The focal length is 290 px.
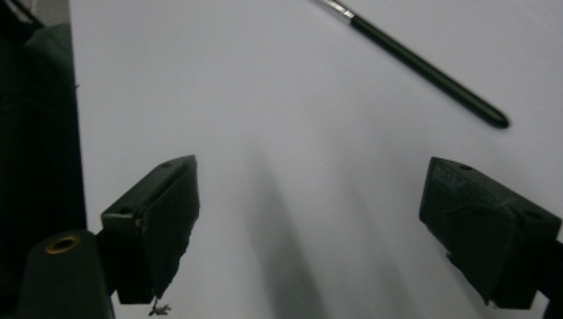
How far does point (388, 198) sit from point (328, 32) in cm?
11.0

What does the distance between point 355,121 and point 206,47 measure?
111mm

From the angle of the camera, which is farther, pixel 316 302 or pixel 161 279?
pixel 316 302

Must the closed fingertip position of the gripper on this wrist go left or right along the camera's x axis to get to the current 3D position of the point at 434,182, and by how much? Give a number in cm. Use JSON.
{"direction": "right", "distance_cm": 3.7}

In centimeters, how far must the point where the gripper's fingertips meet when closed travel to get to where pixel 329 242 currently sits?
3.9

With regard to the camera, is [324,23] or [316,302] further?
[324,23]

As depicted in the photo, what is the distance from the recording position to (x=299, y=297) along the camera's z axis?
0.124m

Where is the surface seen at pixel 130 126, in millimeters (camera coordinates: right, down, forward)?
(-91, -20, 175)

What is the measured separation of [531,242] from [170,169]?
8.7cm

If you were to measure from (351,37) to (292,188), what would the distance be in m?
0.102

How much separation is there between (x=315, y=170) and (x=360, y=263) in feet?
0.157

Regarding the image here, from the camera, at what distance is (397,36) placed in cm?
17.2

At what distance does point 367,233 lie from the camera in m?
0.130

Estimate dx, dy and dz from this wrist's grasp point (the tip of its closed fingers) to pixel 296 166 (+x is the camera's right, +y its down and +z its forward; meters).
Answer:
(-0.001, -0.003, 0.036)

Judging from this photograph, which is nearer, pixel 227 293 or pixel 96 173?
pixel 227 293

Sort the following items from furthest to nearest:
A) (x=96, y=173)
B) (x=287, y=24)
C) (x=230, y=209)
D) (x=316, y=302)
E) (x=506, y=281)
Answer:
1. (x=287, y=24)
2. (x=96, y=173)
3. (x=230, y=209)
4. (x=316, y=302)
5. (x=506, y=281)

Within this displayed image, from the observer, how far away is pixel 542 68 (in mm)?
150

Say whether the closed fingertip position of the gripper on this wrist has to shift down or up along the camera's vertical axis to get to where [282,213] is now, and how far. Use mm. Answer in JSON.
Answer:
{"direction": "down", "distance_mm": 20}

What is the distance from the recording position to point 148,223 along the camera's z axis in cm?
6.4

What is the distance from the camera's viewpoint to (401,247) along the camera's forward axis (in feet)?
0.413

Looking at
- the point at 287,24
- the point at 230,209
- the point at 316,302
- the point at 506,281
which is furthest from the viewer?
the point at 287,24

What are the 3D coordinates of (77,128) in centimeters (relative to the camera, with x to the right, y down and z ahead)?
(-13.8, -2.1, 19.4)

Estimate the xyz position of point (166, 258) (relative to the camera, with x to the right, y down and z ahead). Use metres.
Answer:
(-0.028, 0.025, 0.071)

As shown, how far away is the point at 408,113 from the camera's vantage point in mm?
151

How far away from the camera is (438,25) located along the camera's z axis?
0.560ft

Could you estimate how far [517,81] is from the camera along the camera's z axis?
5.87 inches

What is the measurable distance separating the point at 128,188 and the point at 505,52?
220 millimetres
